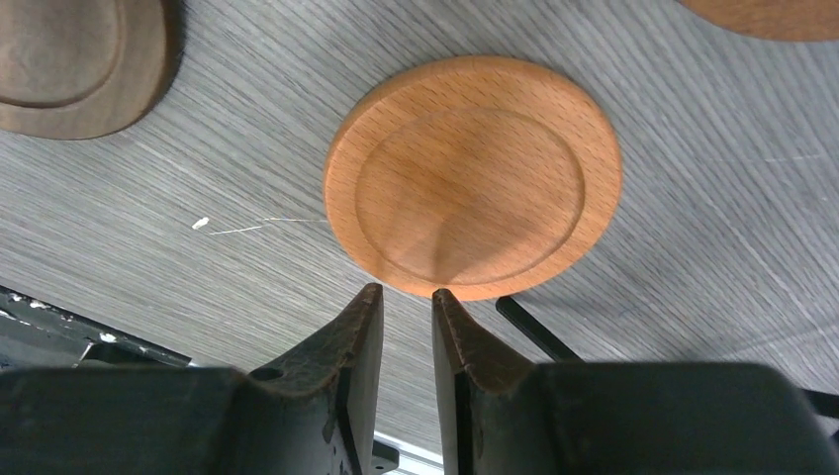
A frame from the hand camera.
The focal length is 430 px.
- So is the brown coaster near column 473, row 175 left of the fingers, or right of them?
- right
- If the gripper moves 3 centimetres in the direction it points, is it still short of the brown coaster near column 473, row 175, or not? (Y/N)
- N
